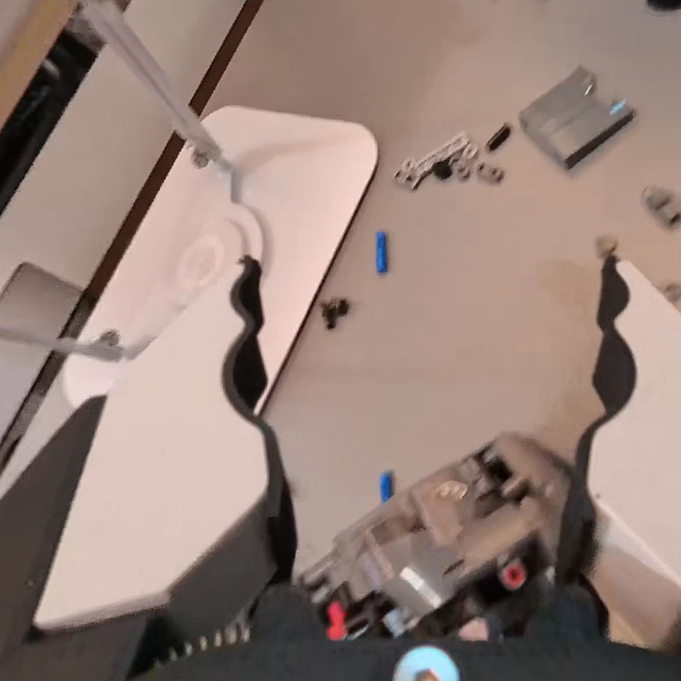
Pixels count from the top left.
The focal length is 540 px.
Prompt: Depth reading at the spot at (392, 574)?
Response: Roughly 19 centimetres.

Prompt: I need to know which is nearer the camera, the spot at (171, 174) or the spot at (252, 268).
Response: The spot at (252, 268), by the look of it.

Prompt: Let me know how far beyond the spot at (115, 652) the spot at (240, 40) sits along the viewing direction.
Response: 36 centimetres, approximately.

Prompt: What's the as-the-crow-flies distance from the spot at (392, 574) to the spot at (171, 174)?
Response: Roughly 32 centimetres in a straight line.

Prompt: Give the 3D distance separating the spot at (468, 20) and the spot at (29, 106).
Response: Roughly 117 centimetres in a straight line.

